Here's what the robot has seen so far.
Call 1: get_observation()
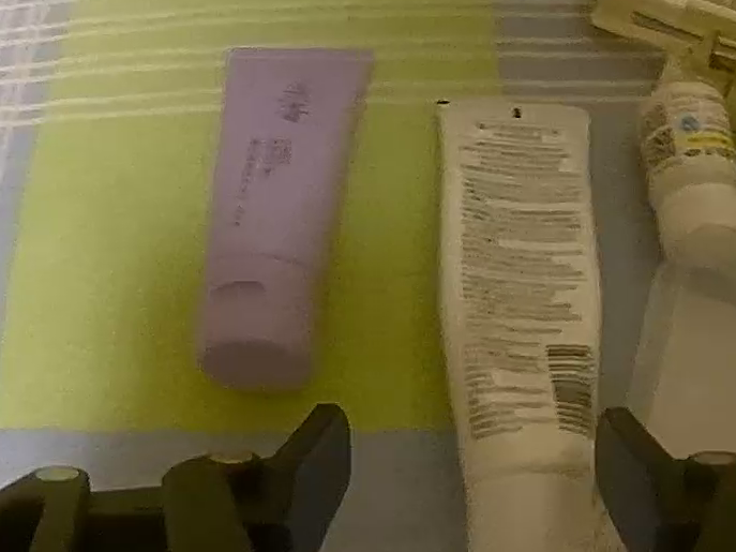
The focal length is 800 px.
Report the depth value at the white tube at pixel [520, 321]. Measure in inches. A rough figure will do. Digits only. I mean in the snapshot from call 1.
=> 7
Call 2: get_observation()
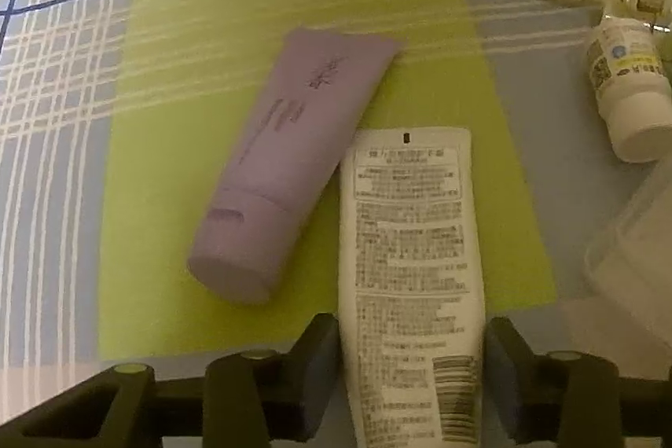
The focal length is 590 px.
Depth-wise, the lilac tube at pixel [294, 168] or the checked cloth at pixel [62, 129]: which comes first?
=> lilac tube
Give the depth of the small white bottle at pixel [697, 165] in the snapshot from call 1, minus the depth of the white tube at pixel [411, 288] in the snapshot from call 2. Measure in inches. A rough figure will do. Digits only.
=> 2
